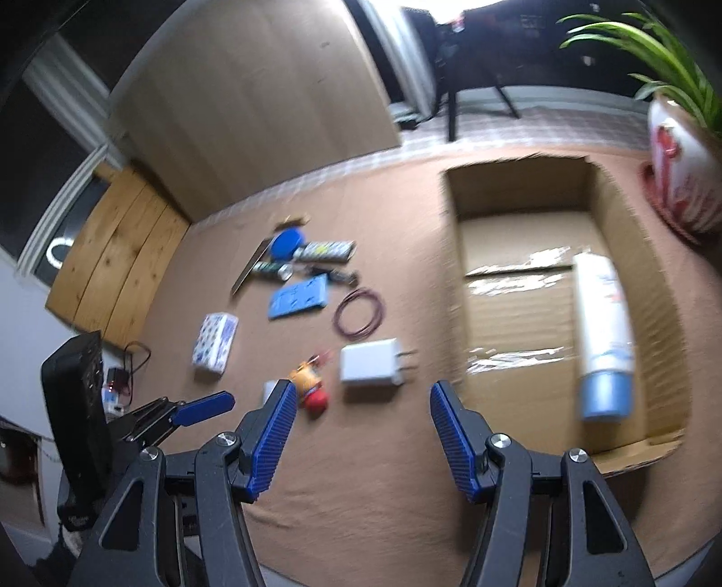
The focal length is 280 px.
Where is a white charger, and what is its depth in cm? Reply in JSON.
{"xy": [372, 368], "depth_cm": 22.5}
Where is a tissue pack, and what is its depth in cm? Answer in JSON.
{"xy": [215, 344], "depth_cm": 31.7}
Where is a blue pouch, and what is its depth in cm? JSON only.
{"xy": [298, 296], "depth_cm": 31.9}
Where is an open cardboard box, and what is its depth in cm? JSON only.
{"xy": [458, 289], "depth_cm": 19.2}
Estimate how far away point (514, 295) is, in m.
0.218
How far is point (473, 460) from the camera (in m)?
0.067
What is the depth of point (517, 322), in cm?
20.8
